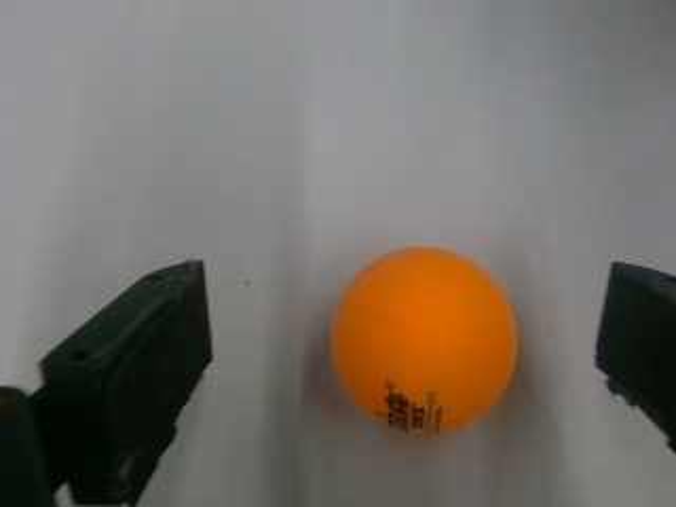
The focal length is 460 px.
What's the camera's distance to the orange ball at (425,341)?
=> approx. 9 cm
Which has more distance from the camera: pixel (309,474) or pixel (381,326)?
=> pixel (309,474)
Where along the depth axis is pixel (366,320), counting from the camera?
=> approx. 9 cm
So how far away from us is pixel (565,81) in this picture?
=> approx. 14 cm
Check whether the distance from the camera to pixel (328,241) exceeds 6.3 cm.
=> yes
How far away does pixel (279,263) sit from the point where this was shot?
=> approx. 14 cm
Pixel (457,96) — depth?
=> approx. 14 cm
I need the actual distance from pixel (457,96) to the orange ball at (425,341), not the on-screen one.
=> approx. 9 cm
